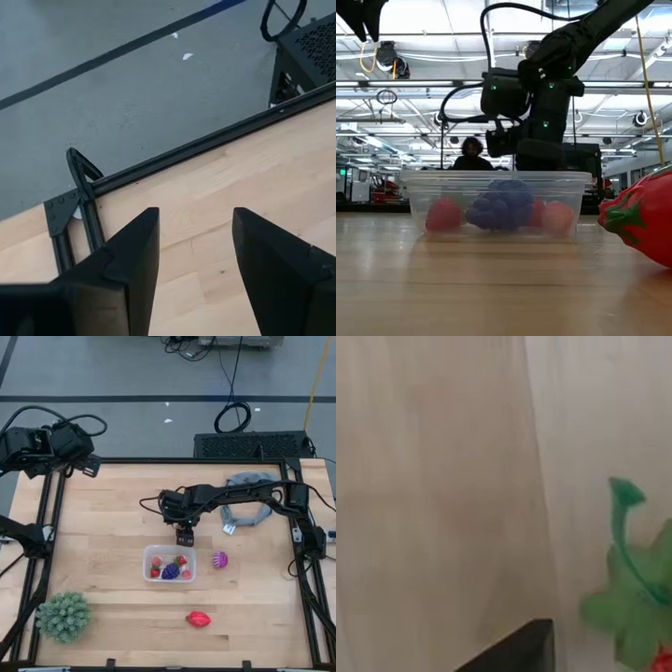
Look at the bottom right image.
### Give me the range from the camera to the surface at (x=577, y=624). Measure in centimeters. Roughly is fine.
11 centimeters.

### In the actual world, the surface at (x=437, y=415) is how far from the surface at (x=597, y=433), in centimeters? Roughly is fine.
3 centimeters.

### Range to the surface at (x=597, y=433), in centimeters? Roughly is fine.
11 centimeters.

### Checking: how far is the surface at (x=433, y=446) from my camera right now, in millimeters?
117 millimeters.

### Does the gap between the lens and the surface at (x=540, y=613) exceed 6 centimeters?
Yes.

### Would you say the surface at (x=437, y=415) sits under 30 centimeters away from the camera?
Yes.

